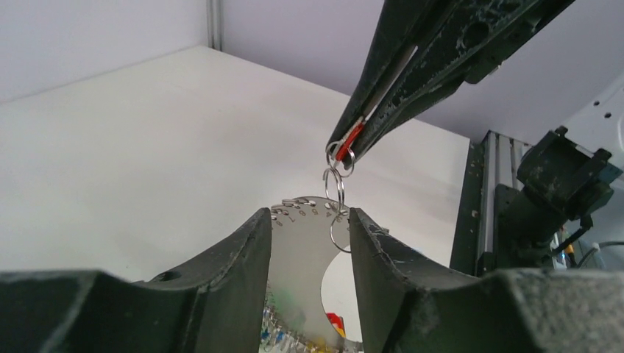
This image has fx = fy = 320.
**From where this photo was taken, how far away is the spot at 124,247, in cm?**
33 centimetres, roughly.

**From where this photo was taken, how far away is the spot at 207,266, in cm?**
8 centimetres, roughly.

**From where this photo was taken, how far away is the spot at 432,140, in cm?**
62 centimetres, roughly.

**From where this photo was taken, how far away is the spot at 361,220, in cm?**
12 centimetres, roughly.

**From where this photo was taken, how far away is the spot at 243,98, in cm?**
63 centimetres, roughly.

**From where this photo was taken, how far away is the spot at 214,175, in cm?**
44 centimetres, roughly.

